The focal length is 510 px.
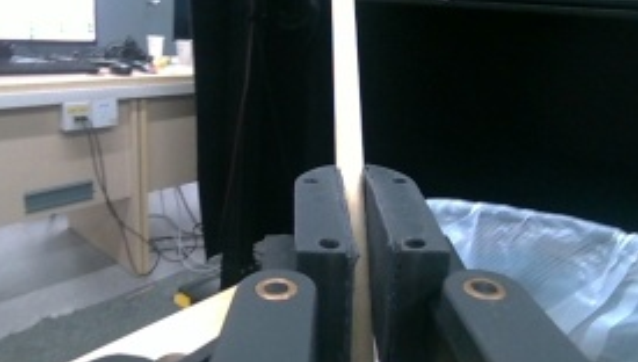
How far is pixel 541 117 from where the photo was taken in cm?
114.4

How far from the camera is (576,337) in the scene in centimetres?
31.6

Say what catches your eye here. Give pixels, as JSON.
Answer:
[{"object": "chopstick", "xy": [342, 54]}]

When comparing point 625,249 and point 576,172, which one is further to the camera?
point 576,172

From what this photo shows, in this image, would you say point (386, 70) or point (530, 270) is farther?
point (386, 70)

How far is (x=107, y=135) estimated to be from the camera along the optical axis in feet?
5.186

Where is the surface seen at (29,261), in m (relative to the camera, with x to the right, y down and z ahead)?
(-1.090, 0.301, 1.841)

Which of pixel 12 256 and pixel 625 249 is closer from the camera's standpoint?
pixel 625 249

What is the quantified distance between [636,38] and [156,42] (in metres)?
1.762

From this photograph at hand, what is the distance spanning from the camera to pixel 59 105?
1432 mm

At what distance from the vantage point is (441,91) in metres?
1.295

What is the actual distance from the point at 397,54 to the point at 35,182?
1.105 meters

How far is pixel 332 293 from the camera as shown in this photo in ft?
0.261

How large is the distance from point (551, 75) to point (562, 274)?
90.6cm

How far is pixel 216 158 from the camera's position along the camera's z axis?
63.40 inches

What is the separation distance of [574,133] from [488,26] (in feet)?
1.013

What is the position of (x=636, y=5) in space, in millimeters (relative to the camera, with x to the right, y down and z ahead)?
(599, -331, 967)

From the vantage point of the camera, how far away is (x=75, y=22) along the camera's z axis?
5.652 feet
